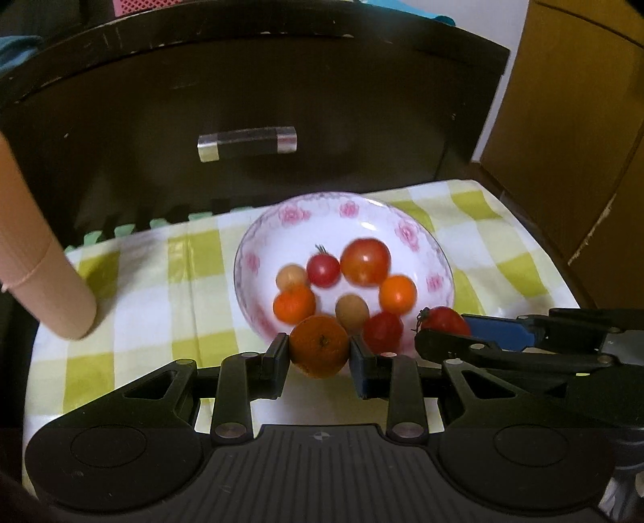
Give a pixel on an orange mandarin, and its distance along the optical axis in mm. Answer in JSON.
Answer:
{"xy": [320, 346], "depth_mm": 147}

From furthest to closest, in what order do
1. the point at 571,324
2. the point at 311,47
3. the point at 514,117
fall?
1. the point at 514,117
2. the point at 311,47
3. the point at 571,324

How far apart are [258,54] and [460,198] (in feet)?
0.964

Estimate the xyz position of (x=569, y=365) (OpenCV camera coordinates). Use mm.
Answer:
(98, 36, 84)

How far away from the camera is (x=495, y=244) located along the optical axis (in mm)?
315

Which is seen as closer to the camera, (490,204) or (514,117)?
(490,204)

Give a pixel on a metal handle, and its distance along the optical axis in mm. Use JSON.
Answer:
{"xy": [248, 144], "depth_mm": 249}

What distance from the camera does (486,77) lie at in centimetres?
24.5

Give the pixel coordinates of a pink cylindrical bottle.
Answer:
[44,282]

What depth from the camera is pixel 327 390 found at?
0.216 meters

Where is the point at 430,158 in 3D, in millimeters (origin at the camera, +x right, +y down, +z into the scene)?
(132, -138, 330)

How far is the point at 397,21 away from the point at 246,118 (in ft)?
0.546

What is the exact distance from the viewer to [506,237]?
1.041 ft

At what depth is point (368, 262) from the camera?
241 millimetres

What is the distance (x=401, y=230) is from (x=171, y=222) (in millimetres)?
248

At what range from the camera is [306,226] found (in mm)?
293

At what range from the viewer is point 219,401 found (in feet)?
0.241

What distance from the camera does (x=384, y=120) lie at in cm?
27.8

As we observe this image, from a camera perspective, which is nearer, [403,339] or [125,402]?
[125,402]

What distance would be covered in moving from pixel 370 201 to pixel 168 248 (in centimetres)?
21.1
